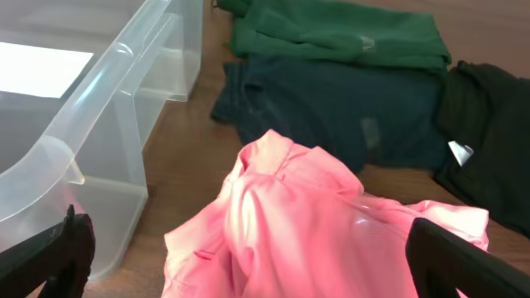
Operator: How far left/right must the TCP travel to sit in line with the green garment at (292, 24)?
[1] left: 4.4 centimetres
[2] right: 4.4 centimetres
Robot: [2] right: 4.4 centimetres
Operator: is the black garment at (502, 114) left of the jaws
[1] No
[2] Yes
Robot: [1] No
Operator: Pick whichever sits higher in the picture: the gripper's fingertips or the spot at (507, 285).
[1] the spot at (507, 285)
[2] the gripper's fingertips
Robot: [2] the gripper's fingertips
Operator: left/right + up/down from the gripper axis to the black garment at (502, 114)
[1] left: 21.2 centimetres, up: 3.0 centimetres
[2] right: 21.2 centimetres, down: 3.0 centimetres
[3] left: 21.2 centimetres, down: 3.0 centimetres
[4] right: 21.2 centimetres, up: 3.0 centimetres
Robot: [2] right: 21.2 centimetres, down: 3.0 centimetres
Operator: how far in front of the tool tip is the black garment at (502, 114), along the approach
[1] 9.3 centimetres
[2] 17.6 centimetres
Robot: [2] 17.6 centimetres
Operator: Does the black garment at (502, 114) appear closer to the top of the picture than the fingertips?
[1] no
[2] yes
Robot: [2] yes
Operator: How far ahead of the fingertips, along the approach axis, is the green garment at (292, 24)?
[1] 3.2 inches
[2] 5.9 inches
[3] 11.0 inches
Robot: [3] 11.0 inches
